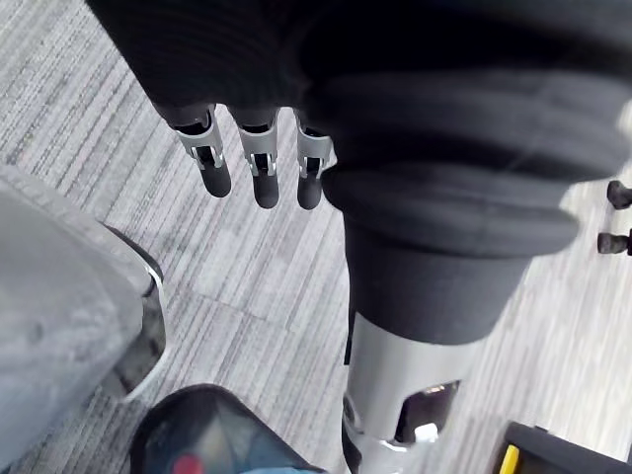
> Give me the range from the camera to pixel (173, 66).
Looks like 69 millimeters.
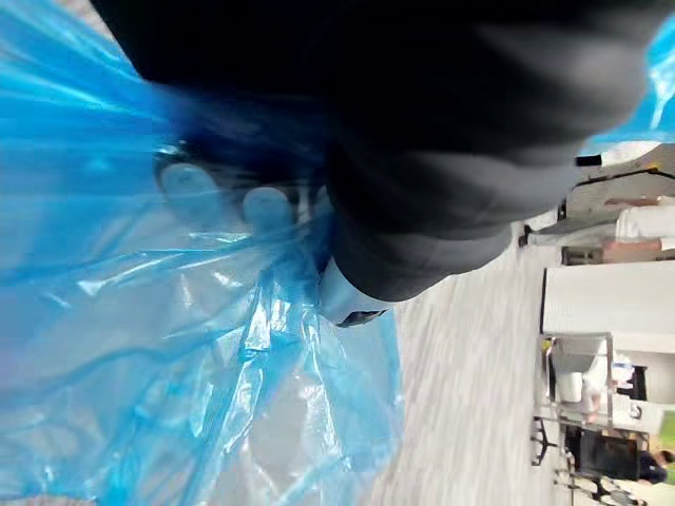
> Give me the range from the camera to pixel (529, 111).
Looks like 133 millimeters.
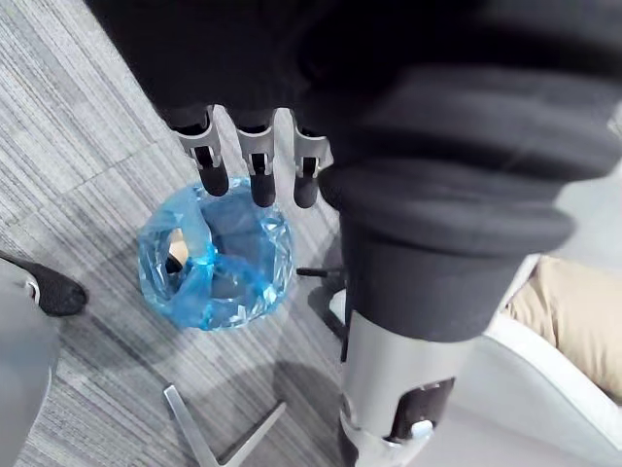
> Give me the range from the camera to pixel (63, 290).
Looks like 477 millimeters.
